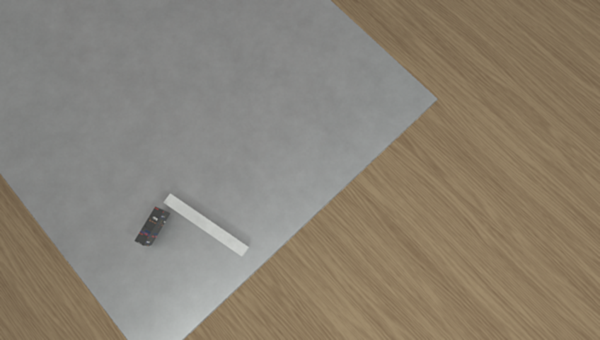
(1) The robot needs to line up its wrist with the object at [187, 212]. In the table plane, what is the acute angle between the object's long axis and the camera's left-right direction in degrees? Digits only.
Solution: 33
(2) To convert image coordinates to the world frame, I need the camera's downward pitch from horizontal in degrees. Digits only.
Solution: 76
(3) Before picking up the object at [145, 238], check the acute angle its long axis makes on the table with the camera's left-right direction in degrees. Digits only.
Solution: 64
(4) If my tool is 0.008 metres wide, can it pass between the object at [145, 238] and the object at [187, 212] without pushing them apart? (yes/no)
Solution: yes
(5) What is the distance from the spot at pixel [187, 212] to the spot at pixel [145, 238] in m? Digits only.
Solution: 0.103
